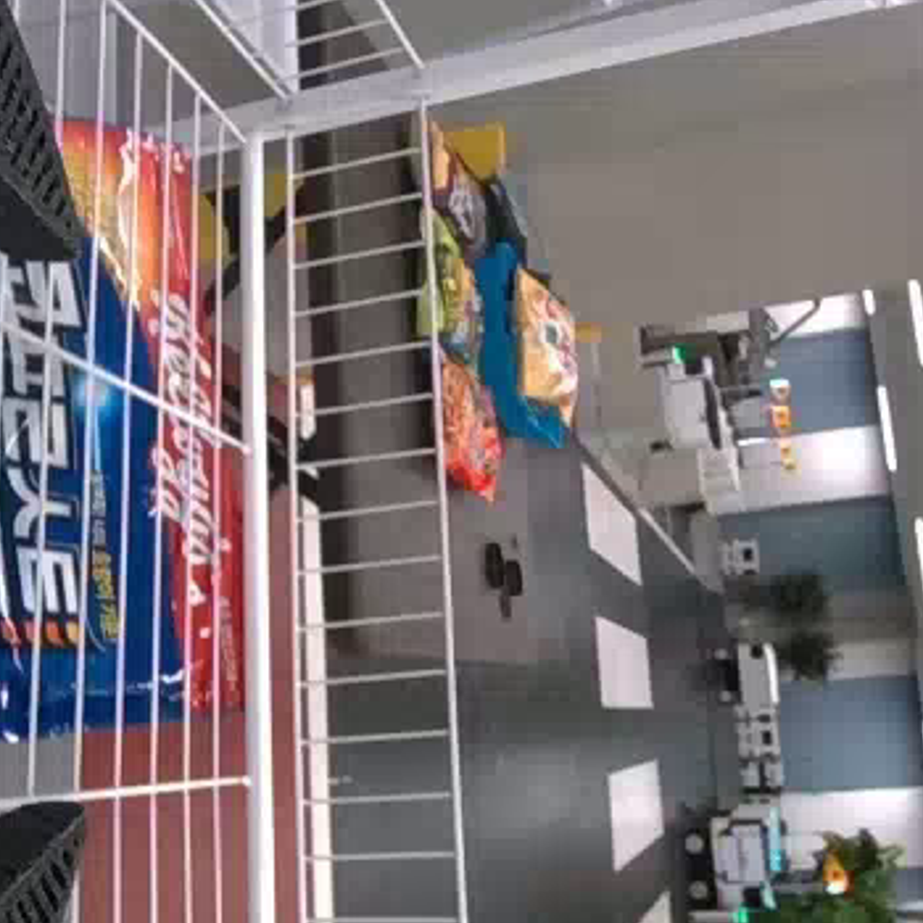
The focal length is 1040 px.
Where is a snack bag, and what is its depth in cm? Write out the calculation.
Location: (470, 420)
Edges: (468, 371), (476, 492)
Apparent size = sqrt((476 - 468)^2 + (492 - 371)^2) = 121 px
Physical size ≈ 16.1 cm
Distance from the camera = focal length * physical size / apparent size = 1040 * 16.1 / 121 = 138.4 cm
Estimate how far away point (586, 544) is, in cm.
607.0
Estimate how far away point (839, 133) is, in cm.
166.8
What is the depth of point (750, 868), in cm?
777.8
